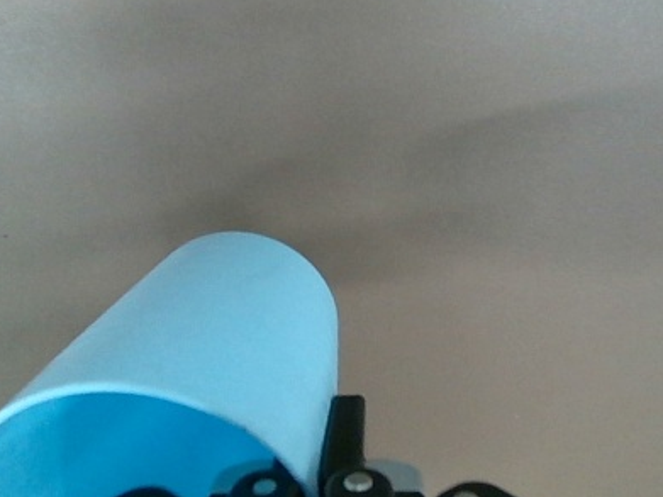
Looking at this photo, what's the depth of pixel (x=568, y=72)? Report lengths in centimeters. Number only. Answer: 25
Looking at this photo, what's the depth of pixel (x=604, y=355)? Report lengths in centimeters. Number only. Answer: 30
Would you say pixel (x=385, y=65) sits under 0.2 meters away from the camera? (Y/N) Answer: N
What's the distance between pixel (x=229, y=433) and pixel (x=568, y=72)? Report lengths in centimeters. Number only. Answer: 18
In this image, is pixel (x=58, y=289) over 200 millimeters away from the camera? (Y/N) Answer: Y
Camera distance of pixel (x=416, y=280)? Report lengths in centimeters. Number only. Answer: 30
